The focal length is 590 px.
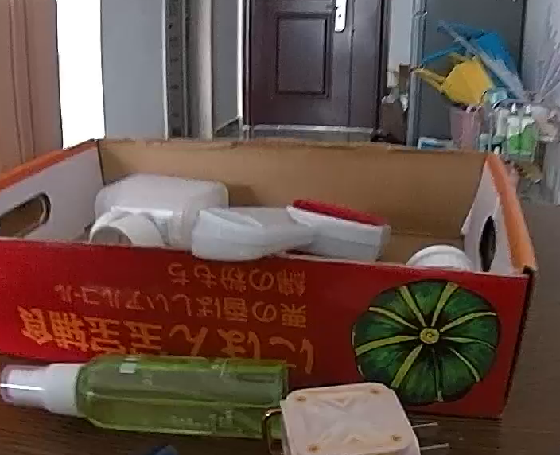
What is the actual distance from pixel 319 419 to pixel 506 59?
2461 mm

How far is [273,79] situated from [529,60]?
102.10 inches

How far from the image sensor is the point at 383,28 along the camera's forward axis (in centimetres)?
446.6

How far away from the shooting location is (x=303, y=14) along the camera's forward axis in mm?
4565

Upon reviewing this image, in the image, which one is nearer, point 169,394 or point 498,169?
point 169,394

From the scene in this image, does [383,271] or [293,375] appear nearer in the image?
[383,271]

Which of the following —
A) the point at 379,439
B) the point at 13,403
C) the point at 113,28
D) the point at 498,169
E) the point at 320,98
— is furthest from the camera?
the point at 320,98

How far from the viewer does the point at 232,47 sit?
4605 millimetres

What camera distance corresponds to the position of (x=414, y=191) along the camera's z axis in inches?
17.31

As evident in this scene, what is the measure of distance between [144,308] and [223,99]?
4.351 meters

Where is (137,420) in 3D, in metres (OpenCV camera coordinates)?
(-0.060, 0.076, 0.227)

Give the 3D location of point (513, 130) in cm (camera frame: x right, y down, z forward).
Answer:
(72.1, -32.0, 175.2)

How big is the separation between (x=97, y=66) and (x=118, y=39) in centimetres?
23.8

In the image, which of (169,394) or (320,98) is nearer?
(169,394)

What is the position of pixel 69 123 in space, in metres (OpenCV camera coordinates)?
(-1.071, -0.541, 2.849)

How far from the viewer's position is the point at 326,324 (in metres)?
0.238

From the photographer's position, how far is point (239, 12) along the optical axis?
15.243ft

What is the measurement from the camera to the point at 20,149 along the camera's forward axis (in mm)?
549

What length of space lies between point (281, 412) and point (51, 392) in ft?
0.347

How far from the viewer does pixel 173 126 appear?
3.774 metres

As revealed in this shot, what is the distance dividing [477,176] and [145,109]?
3.126 m

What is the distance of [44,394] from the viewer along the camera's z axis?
0.237 meters

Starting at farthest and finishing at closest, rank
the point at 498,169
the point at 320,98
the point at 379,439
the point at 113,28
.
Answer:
the point at 320,98
the point at 113,28
the point at 498,169
the point at 379,439
